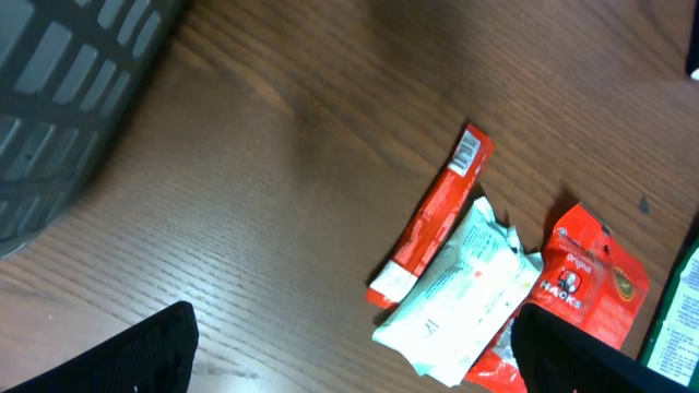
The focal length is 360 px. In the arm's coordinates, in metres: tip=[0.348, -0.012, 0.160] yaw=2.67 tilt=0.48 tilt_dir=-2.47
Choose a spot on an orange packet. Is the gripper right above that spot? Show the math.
Orange packet: at (591, 287)
Spot straight below the gripper: (301, 238)
Gap right in the image ~ 0.219 m
Gap up in the image ~ -0.037 m
Image right, in the arm's axes = (cos(yaw), sin(yaw)) = (cos(2.67), sin(2.67)) = (-0.891, 0.454)
Image up, in the arm's axes = (-sin(yaw), cos(yaw)) = (-0.454, -0.891)
Move = gap right * image right + gap up * image up = 0.219 * (-0.891, 0.454) + (-0.037) * (-0.454, -0.891) = (-0.178, 0.132) m
Target = tip + move = (0.348, -0.012) + (-0.178, 0.132) = (0.170, 0.120) m
Length of the move = sqrt((-0.178)**2 + 0.132**2) = 0.222 m
Lined up (within 0.02 m)? 0.222 >= 0.02, so no
